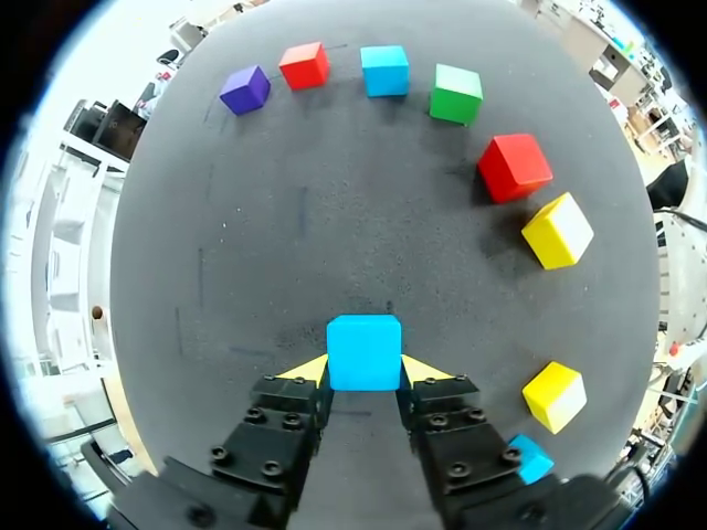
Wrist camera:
Tell me the distance from the camera to the blue cube at x=363, y=351. Around 9.3 centimeters
How far does the camera sit from the spot at pixel x=209, y=199? Around 14.5 centimeters
Estimate the distance that separates the blue cube at x=363, y=351 and the spot at pixel x=209, y=199. Around 15.8 centimeters
If I'm looking through this camera, how far away is the dark table at x=222, y=277? Around 13.8 centimeters
please estimate depth for the spot at pixel x=326, y=200 Around 13.3 centimeters
Compared with the spot at pixel x=455, y=87, is the spot at pixel x=238, y=316 farther from the camera? Yes or no? Yes
distance from camera to the spot at pixel x=467, y=368? Around 11.7 centimeters
Is the spot at pixel x=341, y=419 further back in the scene than the spot at pixel x=190, y=243? Yes or no? No
